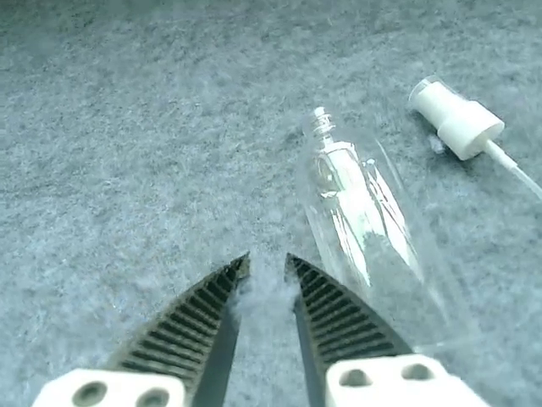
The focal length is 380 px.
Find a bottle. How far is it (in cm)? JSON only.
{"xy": [377, 248], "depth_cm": 17.1}
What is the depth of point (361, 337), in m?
0.090
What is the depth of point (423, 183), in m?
0.182
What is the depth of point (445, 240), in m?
0.169
